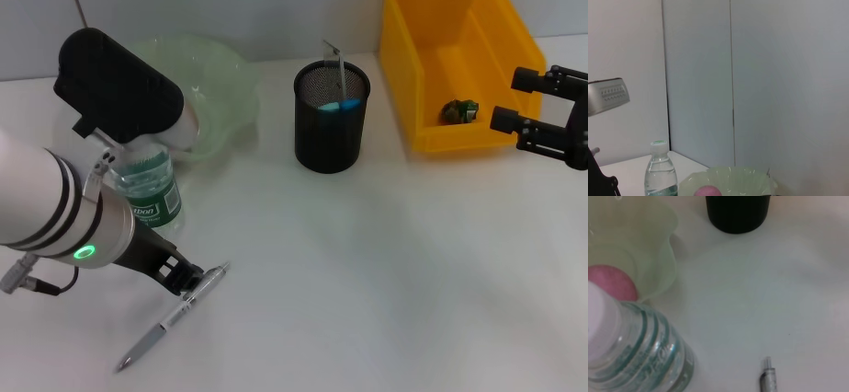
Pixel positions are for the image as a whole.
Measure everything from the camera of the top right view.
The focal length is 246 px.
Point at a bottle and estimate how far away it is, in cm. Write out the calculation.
Position in the image: (661, 173)
Edges: (646, 168), (674, 168)
Apparent size = 674 - 646 = 28 px
Actual size ≈ 5.0 cm
Distance from the camera = focal length · actual size / apparent size = 246 · 5.0 / 28 = 43.9 cm
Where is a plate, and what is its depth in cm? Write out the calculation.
Position in the image: (731, 179)
Edges: (682, 181), (768, 181)
Apparent size = 768 - 682 = 86 px
Actual size ≈ 20.1 cm
Distance from the camera = focal length · actual size / apparent size = 246 · 20.1 / 86 = 57.5 cm
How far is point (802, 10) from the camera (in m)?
0.483
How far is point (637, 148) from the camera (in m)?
0.946
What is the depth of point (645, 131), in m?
0.951
